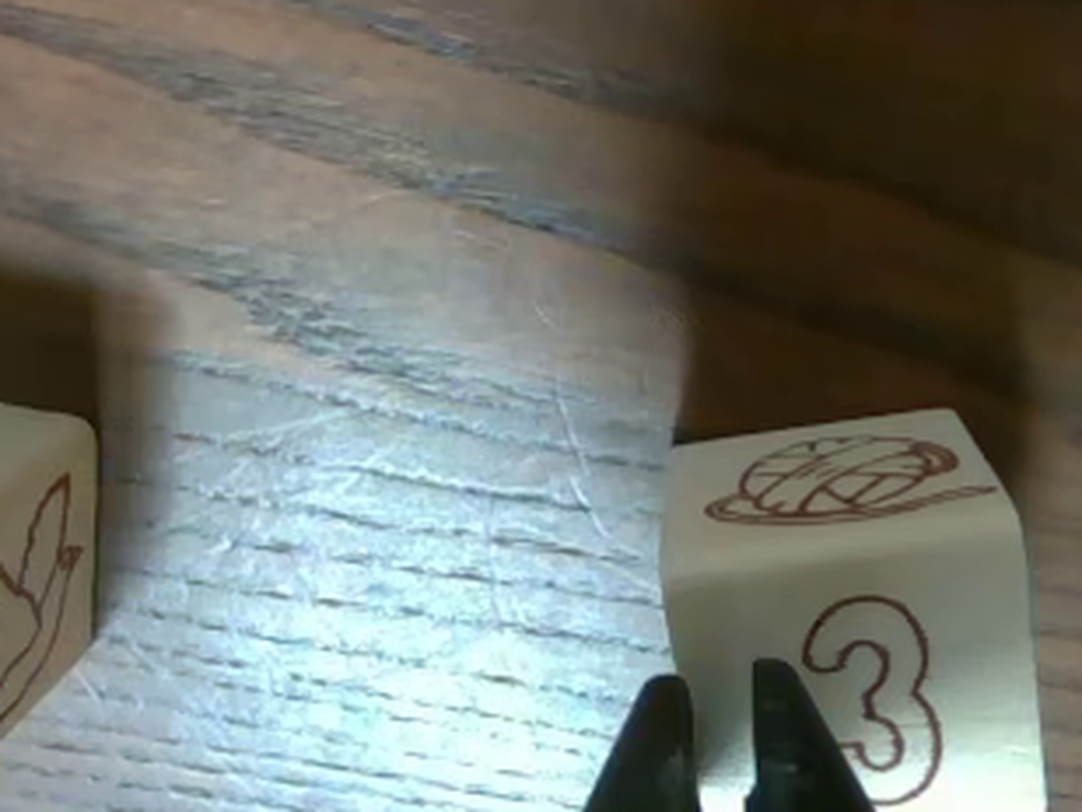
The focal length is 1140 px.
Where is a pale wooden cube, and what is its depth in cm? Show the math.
Pixel: (838, 558)
Edges: (675, 653), (1029, 608)
Apparent span = √((1029 − 675)² + (653 − 608)²) = 357 px
Physical span ≈ 3.1 cm
Depth = focal length × physical span / apparent span = 1140 × 3.1 / 357 = 9.9 cm
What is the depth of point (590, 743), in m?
0.132
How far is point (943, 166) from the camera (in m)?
0.114
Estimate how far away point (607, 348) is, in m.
0.119
